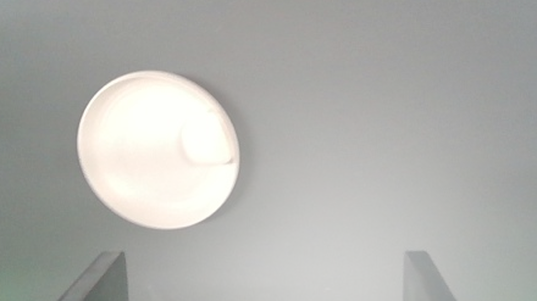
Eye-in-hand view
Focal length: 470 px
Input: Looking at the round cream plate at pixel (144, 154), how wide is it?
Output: Roughly 0.196 m
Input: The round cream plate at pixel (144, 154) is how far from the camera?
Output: Roughly 0.579 m
